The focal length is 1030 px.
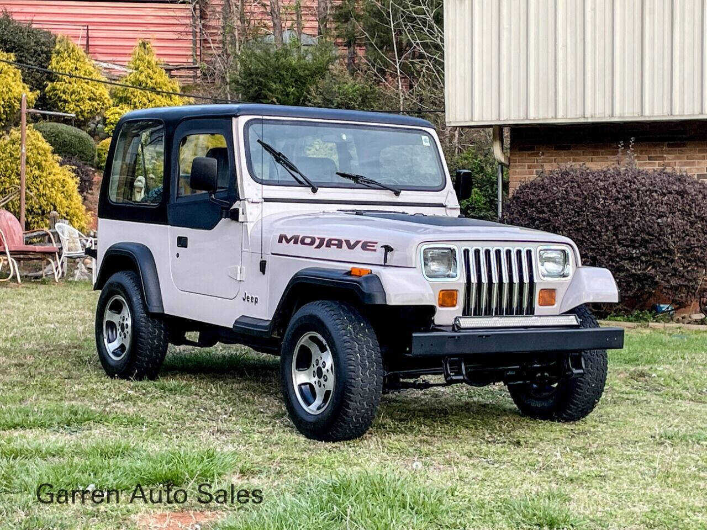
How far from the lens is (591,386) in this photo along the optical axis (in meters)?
6.18

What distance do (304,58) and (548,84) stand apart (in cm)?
1187

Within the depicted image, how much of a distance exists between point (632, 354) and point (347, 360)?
14.9 ft

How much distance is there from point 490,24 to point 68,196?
9.73 metres

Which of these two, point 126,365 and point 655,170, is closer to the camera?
point 126,365

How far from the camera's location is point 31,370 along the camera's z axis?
7.93 metres

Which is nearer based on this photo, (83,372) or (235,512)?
(235,512)

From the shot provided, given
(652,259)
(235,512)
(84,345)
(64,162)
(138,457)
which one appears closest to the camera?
(235,512)

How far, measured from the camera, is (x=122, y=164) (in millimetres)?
8031

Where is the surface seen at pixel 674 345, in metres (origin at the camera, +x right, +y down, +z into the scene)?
(3.10, 0.78, 9.95)

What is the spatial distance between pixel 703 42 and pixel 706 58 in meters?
0.20

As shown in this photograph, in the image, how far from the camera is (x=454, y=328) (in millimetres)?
5473

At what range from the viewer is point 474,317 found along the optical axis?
5.57 meters

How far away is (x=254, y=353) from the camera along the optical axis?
9.46 meters

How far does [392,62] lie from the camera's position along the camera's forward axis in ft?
85.1

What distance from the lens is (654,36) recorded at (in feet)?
42.9

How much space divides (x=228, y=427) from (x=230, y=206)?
146 cm

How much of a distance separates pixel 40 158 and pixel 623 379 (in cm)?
1443

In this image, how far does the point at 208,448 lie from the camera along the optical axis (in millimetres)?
5008

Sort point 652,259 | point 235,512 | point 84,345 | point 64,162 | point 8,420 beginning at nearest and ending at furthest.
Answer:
point 235,512, point 8,420, point 84,345, point 652,259, point 64,162

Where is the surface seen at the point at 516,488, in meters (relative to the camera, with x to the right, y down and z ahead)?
(0.73, 1.00, 4.61)

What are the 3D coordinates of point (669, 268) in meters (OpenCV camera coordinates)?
(3.67, 0.04, 11.94)

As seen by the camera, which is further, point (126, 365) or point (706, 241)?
point (706, 241)
